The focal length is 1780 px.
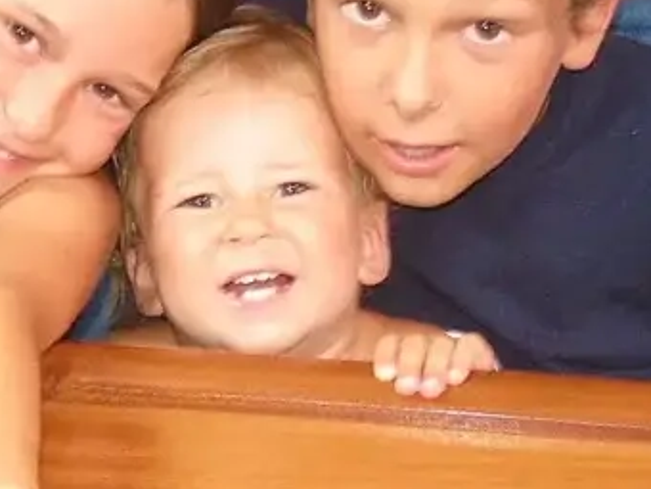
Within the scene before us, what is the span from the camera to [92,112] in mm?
1213

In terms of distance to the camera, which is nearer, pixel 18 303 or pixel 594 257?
pixel 18 303

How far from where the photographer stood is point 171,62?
48.8 inches

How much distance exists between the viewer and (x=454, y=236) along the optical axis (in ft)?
4.53

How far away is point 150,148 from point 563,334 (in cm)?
36

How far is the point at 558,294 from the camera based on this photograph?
1.37m

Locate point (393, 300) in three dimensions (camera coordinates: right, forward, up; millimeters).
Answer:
(54, 1422, -44)

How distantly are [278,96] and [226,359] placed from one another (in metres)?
0.33

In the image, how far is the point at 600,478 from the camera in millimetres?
872

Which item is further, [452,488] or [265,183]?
[265,183]

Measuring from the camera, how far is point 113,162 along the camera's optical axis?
1.32 meters

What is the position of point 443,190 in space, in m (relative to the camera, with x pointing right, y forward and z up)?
(0.08, 1.26, 0.04)

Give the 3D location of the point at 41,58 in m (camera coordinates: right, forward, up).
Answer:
(-0.19, 1.20, 0.13)

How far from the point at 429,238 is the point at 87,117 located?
0.31 meters

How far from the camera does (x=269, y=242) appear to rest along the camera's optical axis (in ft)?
3.98

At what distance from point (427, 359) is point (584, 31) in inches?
16.8

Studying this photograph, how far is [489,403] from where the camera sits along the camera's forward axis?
3.03ft

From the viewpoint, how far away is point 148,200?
1.27m

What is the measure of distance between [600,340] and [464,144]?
23cm

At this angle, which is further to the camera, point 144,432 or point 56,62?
point 56,62

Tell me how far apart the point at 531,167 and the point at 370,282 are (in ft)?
0.50
